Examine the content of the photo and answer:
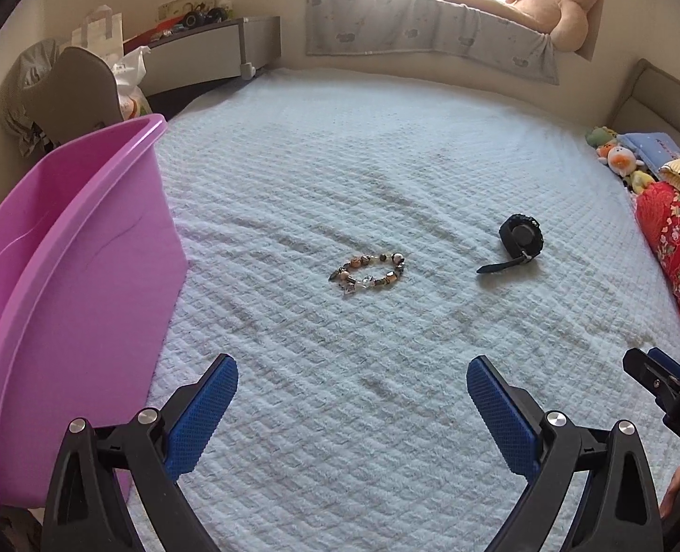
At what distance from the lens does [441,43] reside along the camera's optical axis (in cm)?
85.1

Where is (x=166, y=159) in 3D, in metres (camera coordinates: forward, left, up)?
(0.487, 0.366, 0.242)

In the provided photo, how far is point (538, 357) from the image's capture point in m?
0.254

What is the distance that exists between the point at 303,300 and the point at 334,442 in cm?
14.7

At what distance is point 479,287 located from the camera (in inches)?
12.31

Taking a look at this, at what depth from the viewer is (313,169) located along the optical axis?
452mm

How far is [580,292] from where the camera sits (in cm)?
31.3

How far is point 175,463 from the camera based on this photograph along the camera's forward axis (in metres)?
0.057

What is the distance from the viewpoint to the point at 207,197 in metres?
0.406

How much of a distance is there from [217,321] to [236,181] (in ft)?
0.844

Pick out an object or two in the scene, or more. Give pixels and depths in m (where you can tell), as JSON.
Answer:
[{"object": "black watch", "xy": [520, 240], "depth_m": 0.357}, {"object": "teddy bear", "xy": [540, 5]}, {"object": "beaded bracelet", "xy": [369, 272]}, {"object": "pink tub", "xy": [71, 263]}, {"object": "pale quilted bedspread", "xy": [399, 174], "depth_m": 0.455}]

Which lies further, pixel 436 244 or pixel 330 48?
pixel 330 48

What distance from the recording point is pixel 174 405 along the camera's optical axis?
73mm

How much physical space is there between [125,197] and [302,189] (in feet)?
0.918

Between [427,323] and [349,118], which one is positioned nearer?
[427,323]

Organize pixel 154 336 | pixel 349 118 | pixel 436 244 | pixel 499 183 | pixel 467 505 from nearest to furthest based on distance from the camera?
pixel 467 505 → pixel 154 336 → pixel 436 244 → pixel 499 183 → pixel 349 118

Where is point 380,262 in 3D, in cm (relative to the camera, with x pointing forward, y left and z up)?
(33.6, -4.7, 1.6)

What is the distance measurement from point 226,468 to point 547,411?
31.1 cm
